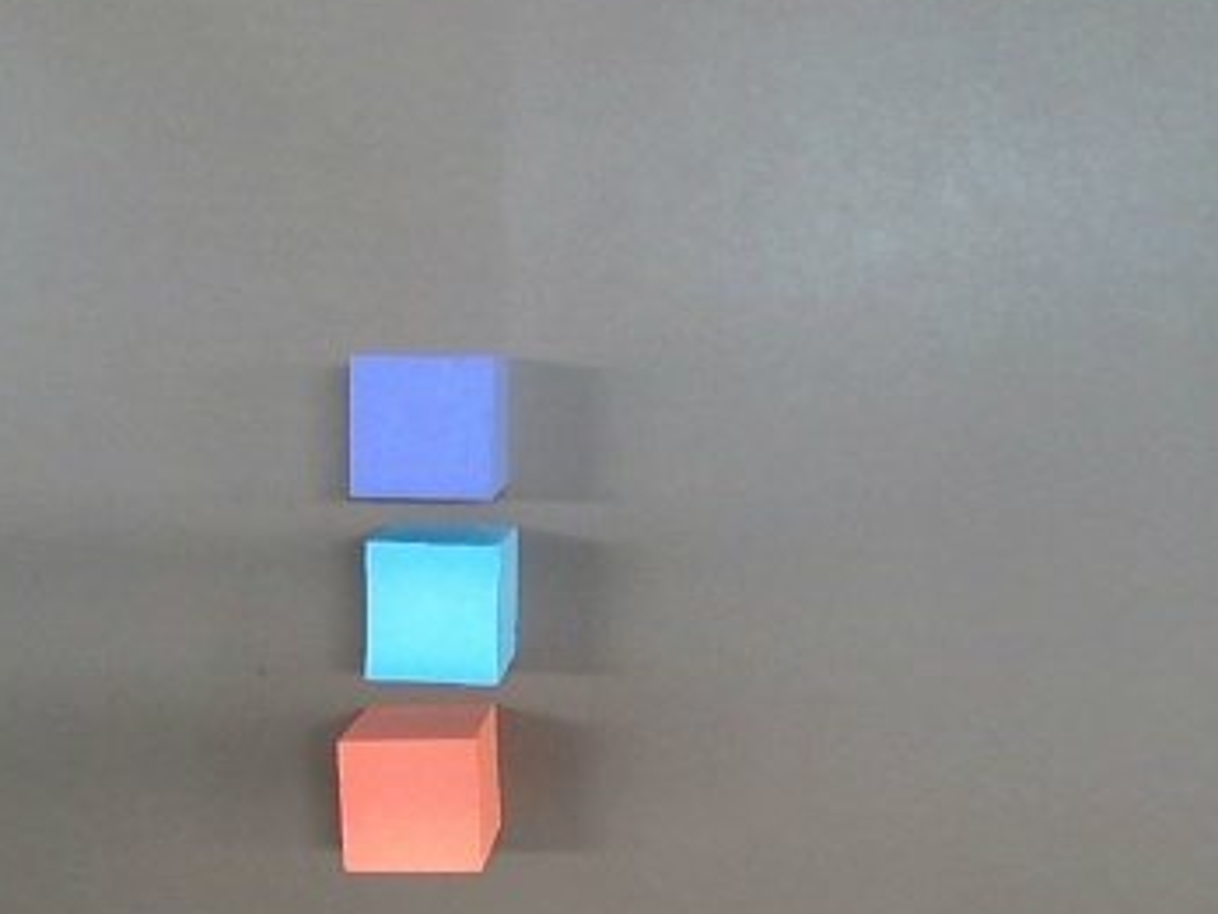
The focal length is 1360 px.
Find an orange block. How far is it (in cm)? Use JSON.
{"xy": [421, 789], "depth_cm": 59.5}
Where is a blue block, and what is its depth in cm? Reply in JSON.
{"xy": [439, 611], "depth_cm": 58.6}
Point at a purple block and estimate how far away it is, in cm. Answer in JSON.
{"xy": [428, 421], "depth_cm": 57.3}
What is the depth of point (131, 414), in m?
0.644
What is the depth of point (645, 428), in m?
0.627
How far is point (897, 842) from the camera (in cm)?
64.2
